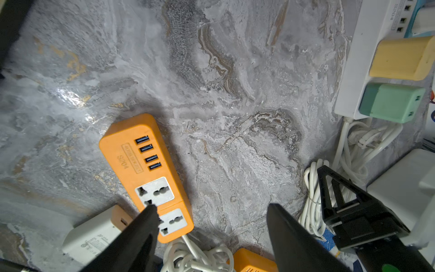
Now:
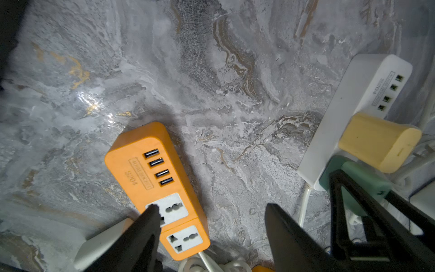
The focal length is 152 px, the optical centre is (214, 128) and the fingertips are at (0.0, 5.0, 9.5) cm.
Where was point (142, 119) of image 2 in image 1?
[133, 110]
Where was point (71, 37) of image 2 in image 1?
[71, 34]
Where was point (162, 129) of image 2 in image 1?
[152, 119]
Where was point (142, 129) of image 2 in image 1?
[133, 119]
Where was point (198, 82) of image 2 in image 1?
[185, 80]
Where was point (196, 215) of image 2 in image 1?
[182, 199]
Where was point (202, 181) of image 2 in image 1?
[187, 170]
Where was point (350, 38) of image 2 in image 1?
[311, 49]
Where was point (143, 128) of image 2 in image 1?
[134, 118]
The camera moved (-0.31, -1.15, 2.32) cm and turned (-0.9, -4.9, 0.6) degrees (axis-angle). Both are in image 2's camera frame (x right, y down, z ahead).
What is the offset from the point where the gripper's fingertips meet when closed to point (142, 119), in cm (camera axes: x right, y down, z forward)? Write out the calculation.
In image 1: (133, 110)
Lens distortion: small, but non-square pixels can throw off triangulation
Depth: about 14.8 cm
Right of the camera = (x - centre x) * depth / focal length = (142 - 214) * 14.8 / 152 = -7.0 cm
Down from the camera = (y - centre y) * depth / focal length = (119 - 128) * 14.8 / 152 = -0.9 cm
From the fingertips = (right, down, depth) - fingertips = (-7.0, -0.9, 14.8) - (0.0, 5.0, 9.5) = (-7.0, -5.9, 5.3) cm
Between the fingers? no
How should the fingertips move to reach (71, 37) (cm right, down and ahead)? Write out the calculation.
In image 1: (71, 34)
Lens distortion: small
Corrected for the turn = (71, 34) rotated by (0.9, 4.9, -0.6) degrees = (92, 39)
Parallax in x = 92 - 71 = 21 px
Pixels from centre = 92 - 214 = -122 px
Depth = (focal length * move right - pixels from centre * move ahead) / parallax = (152 * (-0.31) - (-122) * 2.32) / 21 = (-47.12 - (-283.04)) / 21 = 235.92 / 21 = 11.2 cm
Right of the camera: about -10.5 cm
Down from the camera: about -6.2 cm
From the fingertips = (right, down, depth) - fingertips = (-10.5, -6.2, 11.2) - (0.0, 5.0, 9.5) = (-10.5, -11.2, 1.7) cm
Between the fingers? no
